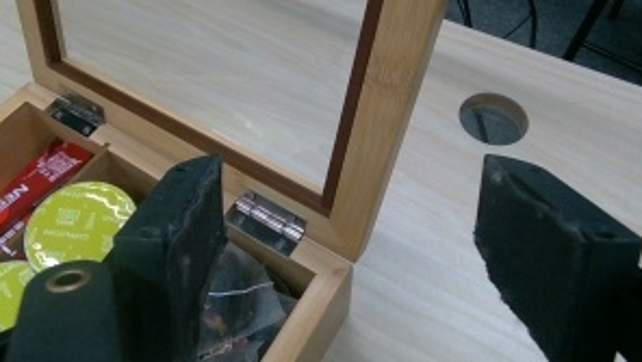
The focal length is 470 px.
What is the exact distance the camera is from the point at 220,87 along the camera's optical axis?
21.9 centimetres

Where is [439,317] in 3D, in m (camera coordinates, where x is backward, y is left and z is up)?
(-0.277, -0.068, -0.079)

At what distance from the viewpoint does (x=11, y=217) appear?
253mm

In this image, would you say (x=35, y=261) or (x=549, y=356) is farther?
(x=35, y=261)

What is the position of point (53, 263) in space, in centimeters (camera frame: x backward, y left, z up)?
(-22.0, 12.7, -3.9)

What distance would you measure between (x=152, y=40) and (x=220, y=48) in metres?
0.04

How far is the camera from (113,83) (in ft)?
0.83

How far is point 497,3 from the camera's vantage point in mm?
1356

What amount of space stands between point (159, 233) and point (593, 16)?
1.12 metres

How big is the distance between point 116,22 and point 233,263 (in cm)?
13.4

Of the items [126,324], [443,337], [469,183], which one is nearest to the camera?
[126,324]

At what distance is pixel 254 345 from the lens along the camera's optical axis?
21.5 centimetres

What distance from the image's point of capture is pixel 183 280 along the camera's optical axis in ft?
0.25

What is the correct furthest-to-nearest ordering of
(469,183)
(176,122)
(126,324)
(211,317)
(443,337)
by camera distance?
1. (469,183)
2. (443,337)
3. (176,122)
4. (211,317)
5. (126,324)

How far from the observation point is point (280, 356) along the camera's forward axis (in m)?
0.20

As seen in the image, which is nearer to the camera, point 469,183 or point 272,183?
point 272,183

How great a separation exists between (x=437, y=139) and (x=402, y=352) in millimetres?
151

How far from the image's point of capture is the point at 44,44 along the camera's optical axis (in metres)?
0.26

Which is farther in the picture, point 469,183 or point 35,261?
point 469,183

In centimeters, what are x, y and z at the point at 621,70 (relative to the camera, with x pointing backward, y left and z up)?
(-120.2, -76.7, 28.3)

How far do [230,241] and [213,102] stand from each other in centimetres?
6.7

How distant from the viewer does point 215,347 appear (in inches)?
8.33

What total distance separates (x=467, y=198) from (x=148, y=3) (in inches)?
8.93
